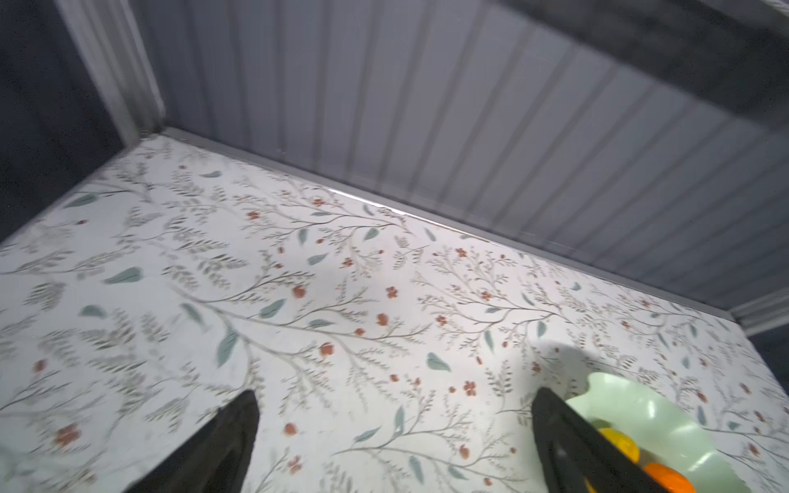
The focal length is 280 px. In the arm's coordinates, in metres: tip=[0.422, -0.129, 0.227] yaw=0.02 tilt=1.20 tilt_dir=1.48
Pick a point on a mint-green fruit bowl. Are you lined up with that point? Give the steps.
Mint-green fruit bowl: at (620, 404)
Spot straight below the gripper: (325, 469)
Gap right in the image ≈ 0.318 m
Gap up in the image ≈ 0.055 m
Image right, in the arm's axes = (cos(yaw), sin(yaw)) = (cos(0.02), sin(0.02)) = (1.000, 0.020)
Image up, in the arm's axes = (-sin(yaw), cos(yaw)) = (-0.020, 1.000)
Move = gap right × image right + gap up × image up = 0.318 × (1.000, 0.020) + 0.055 × (-0.020, 1.000) = (0.317, 0.061) m
Target = tip + move = (0.422, -0.129) + (0.317, 0.061) = (0.739, -0.068) m
Distance to move = √(0.317² + 0.061²) = 0.323 m
Lined up (within 0.02 m)? 0.323 ≥ 0.02, so no
